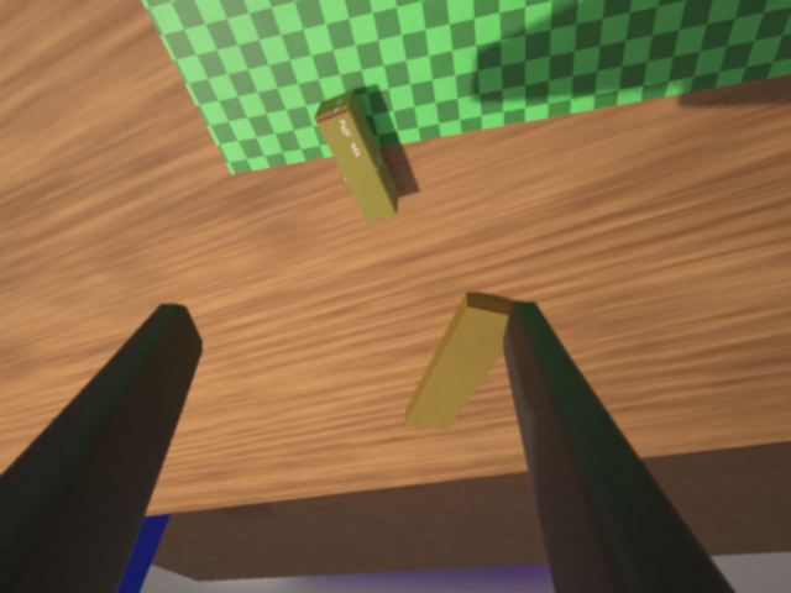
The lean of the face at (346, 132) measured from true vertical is 90°.
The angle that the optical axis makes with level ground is 45°.
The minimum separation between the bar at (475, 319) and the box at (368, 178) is 7.4 centimeters.
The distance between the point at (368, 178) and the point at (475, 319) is 10.7 centimeters.
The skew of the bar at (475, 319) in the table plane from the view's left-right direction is 76°.
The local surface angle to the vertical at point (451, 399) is 90°.
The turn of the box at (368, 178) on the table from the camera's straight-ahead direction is 24°.
